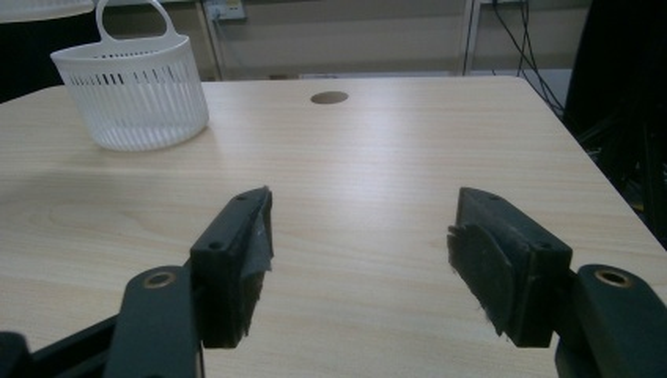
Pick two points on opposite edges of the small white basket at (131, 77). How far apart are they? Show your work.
Physical size ~ 12.1 cm
Edge pixels: (77, 104), (189, 46)
Apparent size = sqrt((189 - 77)**2 + (104 - 46)**2) = 126 px
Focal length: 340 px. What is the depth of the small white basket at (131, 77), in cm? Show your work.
Distance from the camera = focal length * physical size / apparent size = 340 * 12.1 / 126 = 32.7 cm
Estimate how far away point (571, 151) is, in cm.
28.7
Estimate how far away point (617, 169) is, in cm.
112.7
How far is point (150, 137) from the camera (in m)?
0.343
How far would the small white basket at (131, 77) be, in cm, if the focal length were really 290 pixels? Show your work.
Distance from the camera = focal length * physical size / apparent size = 290 * 12.1 / 126 = 27.8 cm
